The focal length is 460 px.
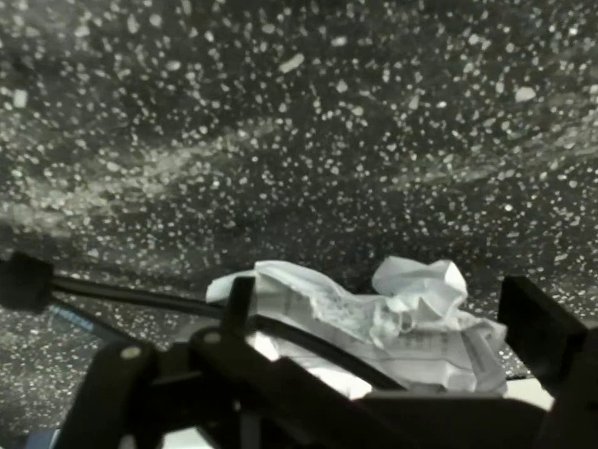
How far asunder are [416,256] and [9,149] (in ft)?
0.437

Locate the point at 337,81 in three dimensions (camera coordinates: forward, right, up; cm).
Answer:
(12.0, 1.0, 3.8)

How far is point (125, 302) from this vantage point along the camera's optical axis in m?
0.168

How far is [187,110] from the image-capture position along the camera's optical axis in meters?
0.124

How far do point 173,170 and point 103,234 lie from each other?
0.038 m

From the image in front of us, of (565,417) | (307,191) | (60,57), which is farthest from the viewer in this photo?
(307,191)

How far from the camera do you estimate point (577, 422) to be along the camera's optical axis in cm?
7.6

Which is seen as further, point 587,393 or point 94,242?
point 94,242

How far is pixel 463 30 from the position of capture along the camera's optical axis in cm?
11.3

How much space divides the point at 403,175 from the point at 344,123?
0.086 feet

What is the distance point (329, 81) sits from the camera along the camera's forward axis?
0.120m

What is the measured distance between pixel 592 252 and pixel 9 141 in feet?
0.631

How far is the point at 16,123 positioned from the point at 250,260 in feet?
0.268

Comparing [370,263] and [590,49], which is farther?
[370,263]

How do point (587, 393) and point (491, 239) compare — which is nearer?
point (587, 393)

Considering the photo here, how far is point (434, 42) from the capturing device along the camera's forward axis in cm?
11.4

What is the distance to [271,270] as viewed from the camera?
15.4cm

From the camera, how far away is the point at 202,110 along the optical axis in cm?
12.5

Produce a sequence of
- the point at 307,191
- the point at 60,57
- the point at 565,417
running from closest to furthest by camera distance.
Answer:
the point at 565,417, the point at 60,57, the point at 307,191

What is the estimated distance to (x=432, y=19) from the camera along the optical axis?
0.364ft

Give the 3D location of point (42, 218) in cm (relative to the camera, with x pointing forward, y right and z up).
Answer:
(14.7, -8.3, 0.2)

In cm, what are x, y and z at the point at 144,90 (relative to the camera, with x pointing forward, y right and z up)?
(12.0, -4.1, 3.5)

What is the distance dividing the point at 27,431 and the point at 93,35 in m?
0.220
